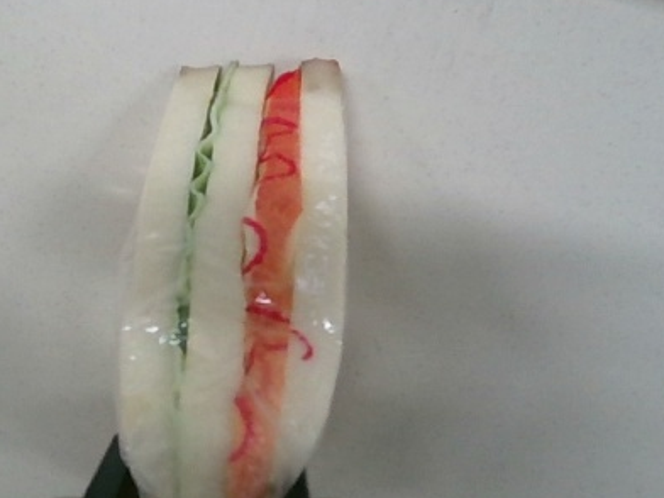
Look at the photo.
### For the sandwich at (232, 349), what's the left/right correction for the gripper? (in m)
Right 0.007m

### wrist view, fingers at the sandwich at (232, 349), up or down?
Up

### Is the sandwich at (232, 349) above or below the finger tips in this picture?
Above

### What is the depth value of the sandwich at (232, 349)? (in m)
0.128m

